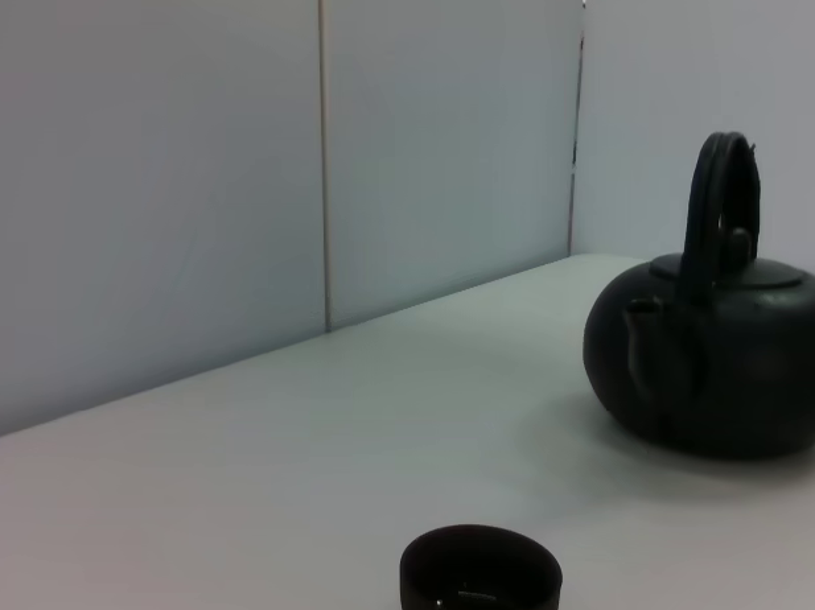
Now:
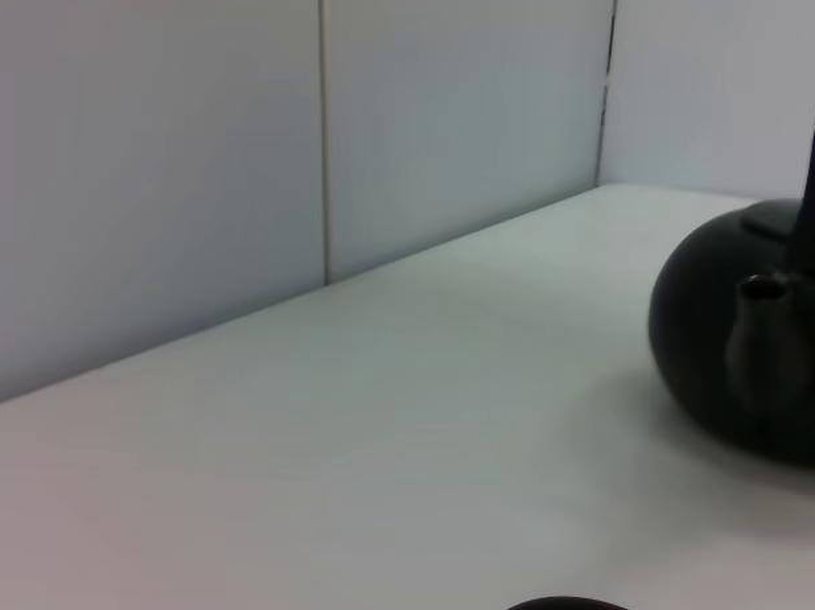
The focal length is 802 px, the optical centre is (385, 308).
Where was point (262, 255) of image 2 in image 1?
[274, 305]
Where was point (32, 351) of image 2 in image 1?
[88, 377]
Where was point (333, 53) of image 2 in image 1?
[334, 142]
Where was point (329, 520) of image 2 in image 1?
[327, 493]
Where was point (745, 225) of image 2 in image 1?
[652, 271]
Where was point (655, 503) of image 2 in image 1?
[581, 482]
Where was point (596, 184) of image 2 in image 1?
[568, 254]
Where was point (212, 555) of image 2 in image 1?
[237, 514]
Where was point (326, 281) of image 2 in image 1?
[327, 330]
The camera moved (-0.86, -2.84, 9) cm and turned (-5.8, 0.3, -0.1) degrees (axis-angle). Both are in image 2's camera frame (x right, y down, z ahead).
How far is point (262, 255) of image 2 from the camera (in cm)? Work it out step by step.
In image 1: (274, 305)
Lens distortion: small
With the camera's turn undone = (274, 305) rotated by (5.8, -0.3, 0.1) degrees = (269, 223)
Parallax in y = 223 - 255 = -32 px
Pixels from centre = 223 - 308 = -85 px
Depth = (focal length × move down - pixels from centre × move ahead) / parallax = (802 × (-2.84) - (-85) × 9) / (-32) = (-2277.68 - (-765)) / (-32) = -1512.68 / (-32) = 47.3 cm
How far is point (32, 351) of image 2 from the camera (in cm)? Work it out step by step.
In image 1: (88, 377)
Lens distortion: small
With the camera's turn undone = (88, 377) rotated by (5.8, -0.3, 0.1) degrees = (84, 295)
Parallax in y = 295 - 351 = -56 px
Pixels from centre = 295 - 308 = -13 px
Depth = (focal length × move down - pixels from centre × move ahead) / parallax = (802 × (-2.84) - (-13) × 9) / (-56) = (-2277.68 - (-117)) / (-56) = -2160.68 / (-56) = 38.6 cm
